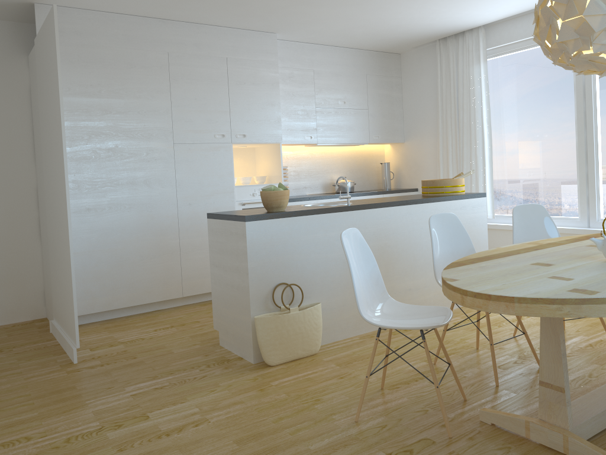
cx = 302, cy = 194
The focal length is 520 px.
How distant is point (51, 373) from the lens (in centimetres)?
337

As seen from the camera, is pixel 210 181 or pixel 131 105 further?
pixel 210 181

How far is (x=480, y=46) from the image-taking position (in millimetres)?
5725

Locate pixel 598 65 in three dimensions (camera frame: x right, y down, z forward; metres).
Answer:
(1.38, -0.60, 2.46)

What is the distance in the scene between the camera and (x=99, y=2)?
4.32m

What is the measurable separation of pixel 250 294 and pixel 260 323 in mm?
200

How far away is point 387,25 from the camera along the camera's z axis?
215 inches

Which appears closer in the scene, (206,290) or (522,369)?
(522,369)

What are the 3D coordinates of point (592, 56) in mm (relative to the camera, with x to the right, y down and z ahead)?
(1328, -632, 2406)

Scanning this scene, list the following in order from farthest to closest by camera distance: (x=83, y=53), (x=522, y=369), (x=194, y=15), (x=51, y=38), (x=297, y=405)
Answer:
(x=194, y=15), (x=83, y=53), (x=51, y=38), (x=522, y=369), (x=297, y=405)

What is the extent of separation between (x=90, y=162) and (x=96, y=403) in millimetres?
2268

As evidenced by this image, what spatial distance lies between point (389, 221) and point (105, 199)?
2456 millimetres

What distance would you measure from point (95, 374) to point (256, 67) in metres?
3.32

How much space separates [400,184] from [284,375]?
426 cm

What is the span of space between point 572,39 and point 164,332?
3.43m

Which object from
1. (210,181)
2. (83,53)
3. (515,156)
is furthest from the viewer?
(515,156)

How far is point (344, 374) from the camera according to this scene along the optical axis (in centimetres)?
309

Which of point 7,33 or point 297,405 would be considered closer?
point 297,405

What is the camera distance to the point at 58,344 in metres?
3.99

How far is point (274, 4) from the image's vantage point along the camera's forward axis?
15.1 feet

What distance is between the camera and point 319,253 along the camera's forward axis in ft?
11.9

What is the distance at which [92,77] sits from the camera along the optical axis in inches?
177

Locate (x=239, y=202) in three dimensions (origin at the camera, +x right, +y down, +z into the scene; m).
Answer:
(-0.64, 0.09, 5.32)
